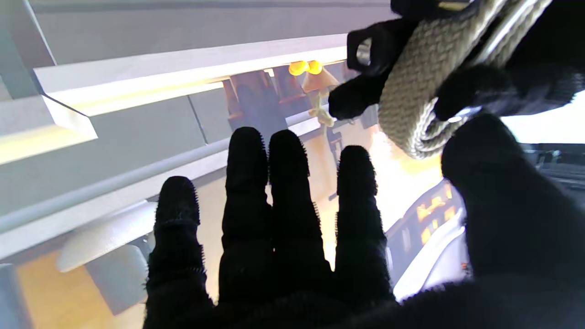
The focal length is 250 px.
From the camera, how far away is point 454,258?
1.05m

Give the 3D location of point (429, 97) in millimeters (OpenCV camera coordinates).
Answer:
(63, -31, 113)

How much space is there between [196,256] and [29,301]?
1.163 ft

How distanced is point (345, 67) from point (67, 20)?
0.54 m

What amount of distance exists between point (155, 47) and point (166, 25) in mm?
42

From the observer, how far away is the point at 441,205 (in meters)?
0.96

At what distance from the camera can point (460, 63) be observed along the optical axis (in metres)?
0.10

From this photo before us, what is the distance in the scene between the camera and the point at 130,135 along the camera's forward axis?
0.36m

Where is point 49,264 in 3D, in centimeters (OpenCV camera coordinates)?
(-30.1, 12.4, 30.3)

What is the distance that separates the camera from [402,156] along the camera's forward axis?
790 mm

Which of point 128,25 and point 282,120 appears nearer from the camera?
point 128,25

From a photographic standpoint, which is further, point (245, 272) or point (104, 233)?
point (104, 233)

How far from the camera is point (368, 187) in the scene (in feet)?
0.38

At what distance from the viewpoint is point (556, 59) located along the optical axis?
4.72 inches

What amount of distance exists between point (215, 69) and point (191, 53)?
43mm

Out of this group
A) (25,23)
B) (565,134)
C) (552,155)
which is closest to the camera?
(25,23)

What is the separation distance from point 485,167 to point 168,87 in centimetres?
42.4

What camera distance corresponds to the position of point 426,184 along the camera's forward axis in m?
0.89

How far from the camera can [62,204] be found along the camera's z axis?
312 mm

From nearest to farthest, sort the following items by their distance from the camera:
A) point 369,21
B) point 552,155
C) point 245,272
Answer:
point 245,272 < point 369,21 < point 552,155

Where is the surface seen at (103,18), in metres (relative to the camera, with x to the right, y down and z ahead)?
(-0.263, -0.204, 0.344)

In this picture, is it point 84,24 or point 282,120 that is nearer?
point 84,24

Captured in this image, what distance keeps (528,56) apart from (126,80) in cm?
43.1
